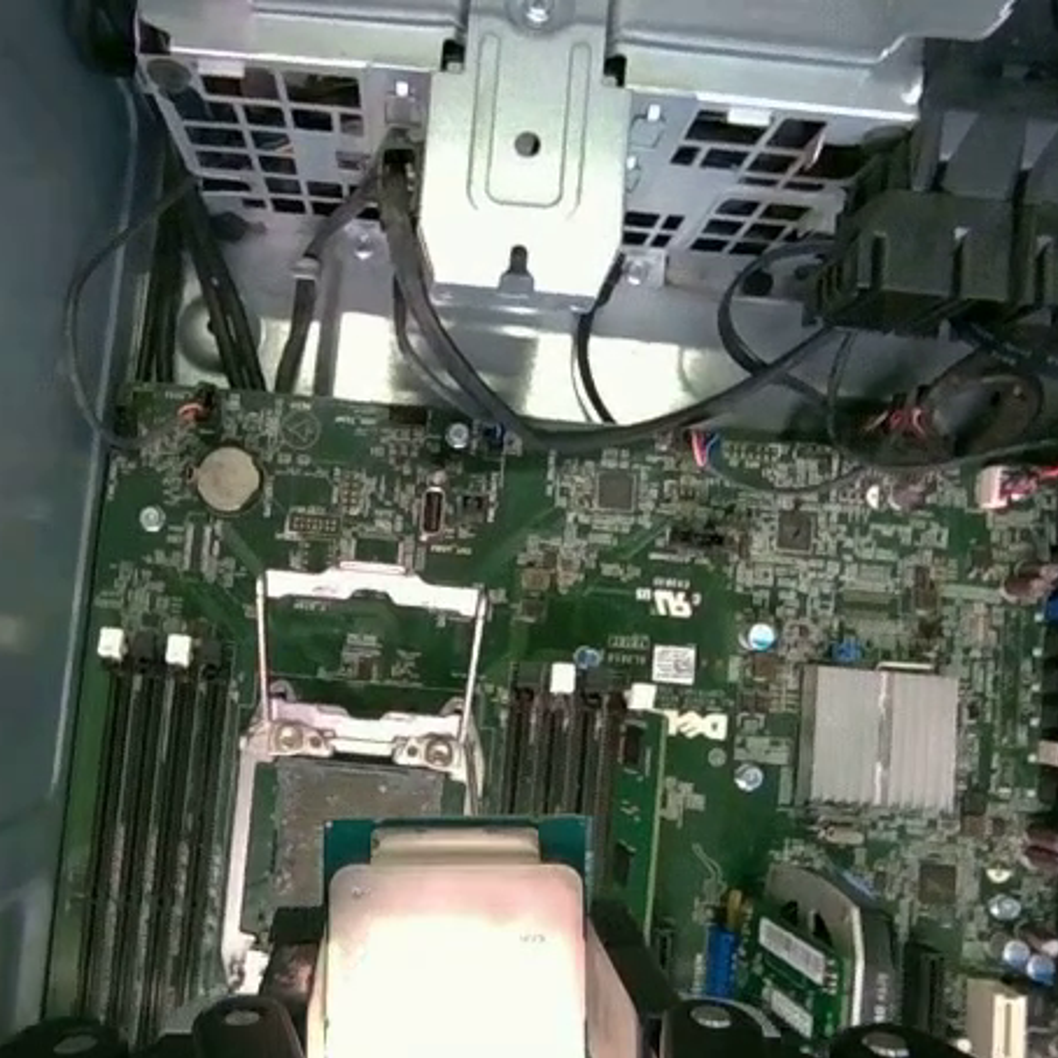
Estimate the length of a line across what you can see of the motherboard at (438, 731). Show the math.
True size ~ 30.1 cm
Edges: (77, 707), (1037, 772)
Size in pixels = sqrt((1037 - 77)**2 + (772 - 707)**2) = 962 px
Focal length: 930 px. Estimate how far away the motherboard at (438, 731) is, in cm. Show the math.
Distance from the camera = focal length * true size / size in pixels = 930 * 30.1 / 962 = 29.1 cm
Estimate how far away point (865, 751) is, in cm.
27.7
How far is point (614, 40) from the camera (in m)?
0.223
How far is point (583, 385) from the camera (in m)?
0.306
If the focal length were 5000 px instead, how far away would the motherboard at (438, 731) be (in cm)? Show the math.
Distance from the camera = focal length * true size / size in pixels = 5000 * 30.1 / 962 = 156.4 cm
